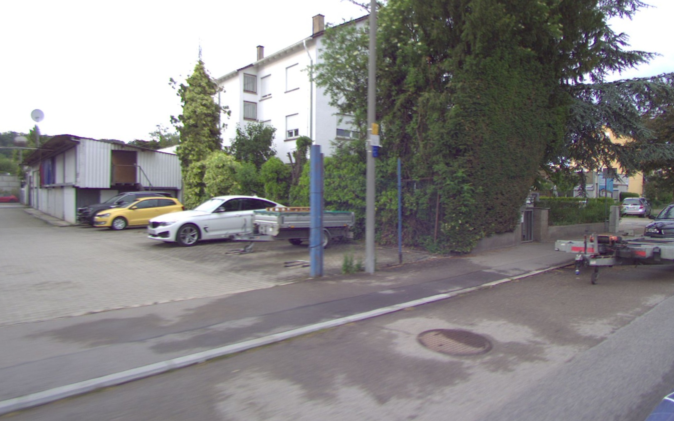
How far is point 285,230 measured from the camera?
1141 centimetres

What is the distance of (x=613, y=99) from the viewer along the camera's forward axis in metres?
12.5

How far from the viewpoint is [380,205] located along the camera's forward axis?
12.4m

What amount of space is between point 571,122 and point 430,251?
6377 mm

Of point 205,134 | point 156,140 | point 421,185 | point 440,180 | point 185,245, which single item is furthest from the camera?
point 156,140

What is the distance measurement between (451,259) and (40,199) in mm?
39932

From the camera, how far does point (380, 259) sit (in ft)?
30.5

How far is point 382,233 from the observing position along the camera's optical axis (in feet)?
41.5

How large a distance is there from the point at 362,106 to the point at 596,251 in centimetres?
734

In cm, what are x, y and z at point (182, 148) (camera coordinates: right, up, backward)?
(-847, 331, -2283)

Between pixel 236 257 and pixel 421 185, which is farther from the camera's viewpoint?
pixel 421 185

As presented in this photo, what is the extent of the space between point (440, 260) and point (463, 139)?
2.85 meters

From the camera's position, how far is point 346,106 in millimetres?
13053

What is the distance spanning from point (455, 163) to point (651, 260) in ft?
14.1

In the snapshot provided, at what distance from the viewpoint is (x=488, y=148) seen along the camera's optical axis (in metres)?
9.86

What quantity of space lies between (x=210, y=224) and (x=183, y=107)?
12651mm

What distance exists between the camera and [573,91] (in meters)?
14.9

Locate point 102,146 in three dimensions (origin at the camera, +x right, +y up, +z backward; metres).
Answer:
(-13.17, 3.45, -23.40)

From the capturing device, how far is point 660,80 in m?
12.6

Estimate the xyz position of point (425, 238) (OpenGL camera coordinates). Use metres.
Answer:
(2.49, -0.75, -11.48)

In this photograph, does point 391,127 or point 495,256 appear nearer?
point 495,256

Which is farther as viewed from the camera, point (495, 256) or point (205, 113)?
point (205, 113)

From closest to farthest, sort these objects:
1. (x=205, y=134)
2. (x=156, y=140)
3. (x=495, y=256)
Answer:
1. (x=495, y=256)
2. (x=205, y=134)
3. (x=156, y=140)
